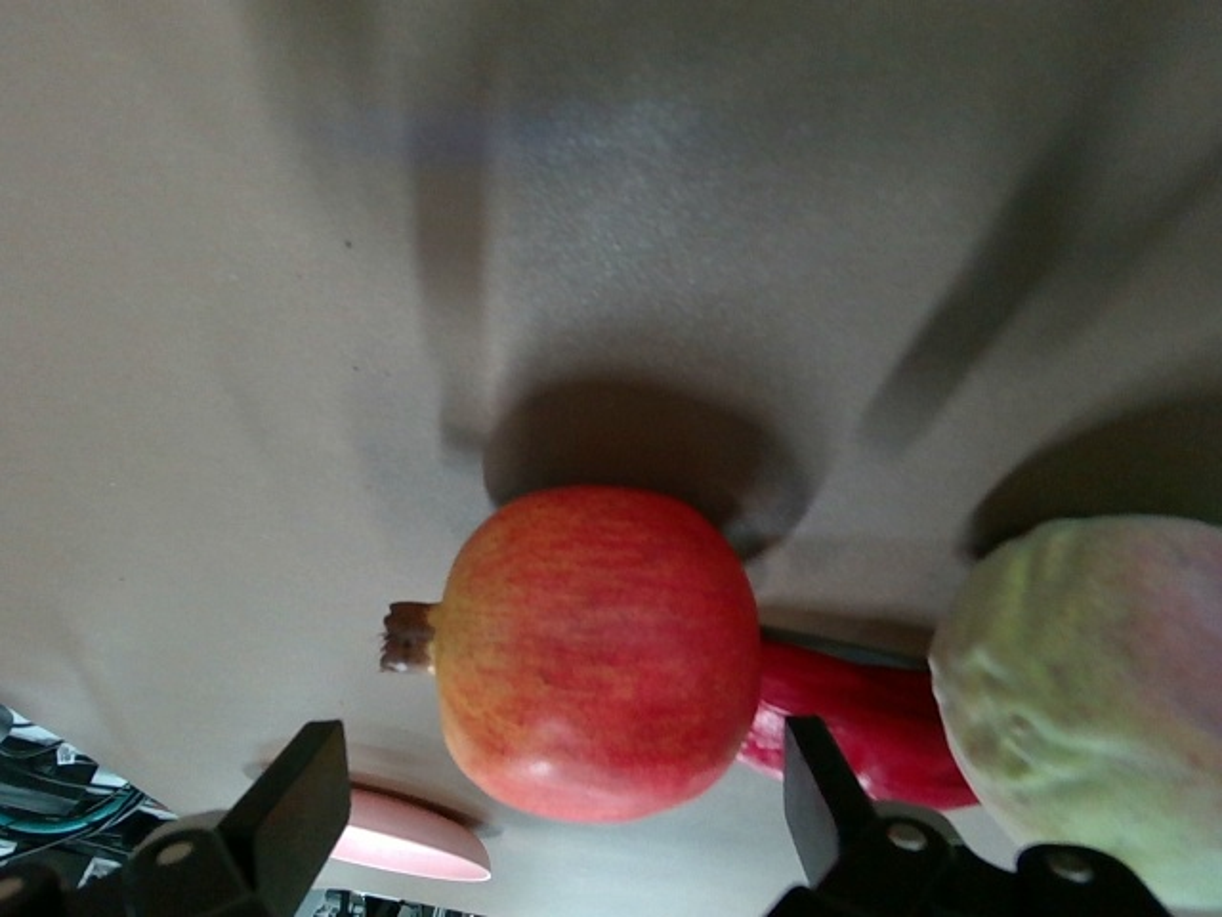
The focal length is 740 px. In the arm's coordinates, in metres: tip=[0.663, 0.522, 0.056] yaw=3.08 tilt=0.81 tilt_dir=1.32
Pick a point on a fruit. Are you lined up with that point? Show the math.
Fruit: at (592, 654)
Where the gripper would land if it went straight down: (567, 730)
Error right in the picture ≈ 0.005 m
Error up in the picture ≈ 0.029 m
Picture right, in the arm's axes = (cos(yaw), sin(yaw)) = (cos(3.08), sin(3.08)) = (-0.998, 0.062)
Picture up, in the arm's axes = (-sin(yaw), cos(yaw)) = (-0.062, -0.998)
Move = error right × picture right + error up × picture up = 0.005 × (-0.998, 0.062) + 0.029 × (-0.062, -0.998) = (-0.007, -0.029) m
New position = tip + move = (0.663, 0.522) + (-0.007, -0.029) = (0.656, 0.493) m
Length of the move = √((-0.007)² + (-0.029)²) = 0.030 m
Lined up (within 0.02 m)? 0.030 ≥ 0.02, so no
